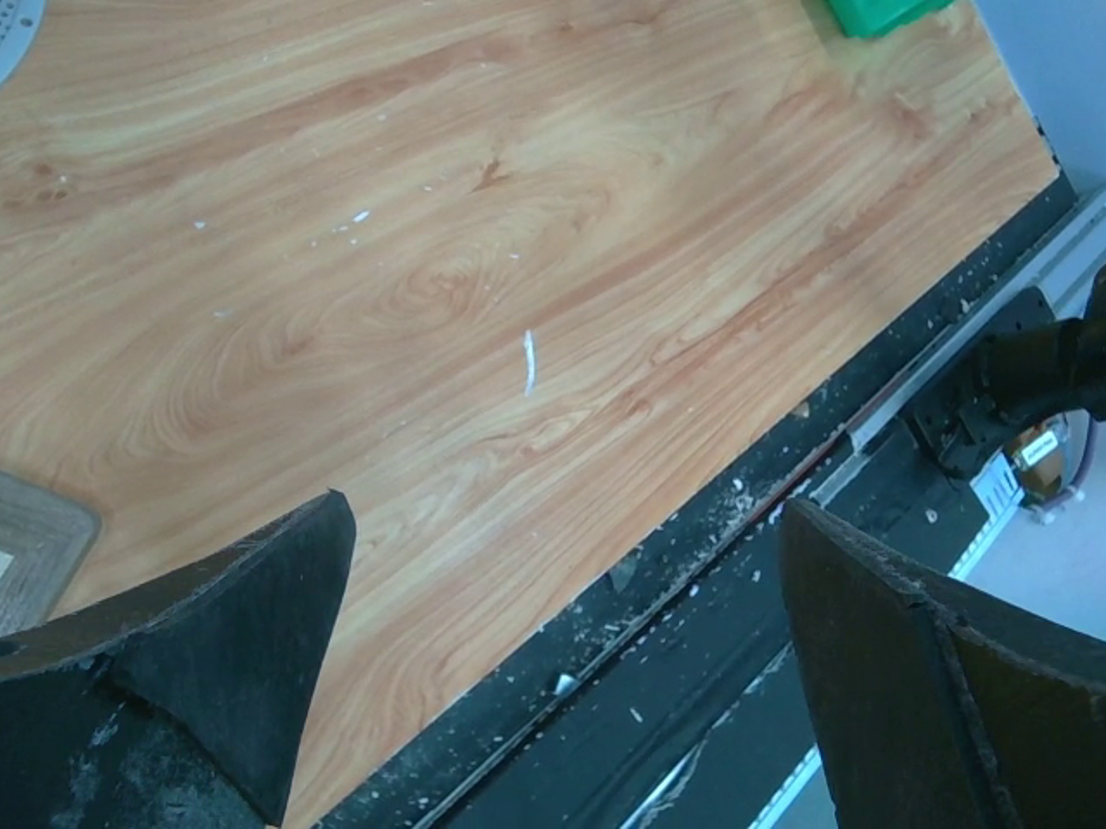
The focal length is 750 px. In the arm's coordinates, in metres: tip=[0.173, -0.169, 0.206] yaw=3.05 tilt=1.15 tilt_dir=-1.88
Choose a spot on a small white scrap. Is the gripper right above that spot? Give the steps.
Small white scrap: pixel (526, 332)
Going straight down, the gripper lands at: (362, 547)
Offset right in the picture ≈ 0.075 m
Offset up in the picture ≈ 0.110 m
Picture right, in the arm's axes = (cos(yaw), sin(yaw)) = (cos(3.05), sin(3.05)) = (-0.996, 0.091)
Picture up, in the arm's axes = (-sin(yaw), cos(yaw)) = (-0.091, -0.996)
Move = offset right × picture right + offset up × picture up = 0.075 × (-0.996, 0.091) + 0.110 × (-0.091, -0.996) = (-0.085, -0.103) m
Goal = tip + move = (0.173, -0.169) + (-0.085, -0.103) = (0.088, -0.272) m
Distance to move = √((-0.085)² + (-0.103)²) = 0.134 m
Lined up (within 0.02 m)? 0.134 ≥ 0.02, so no
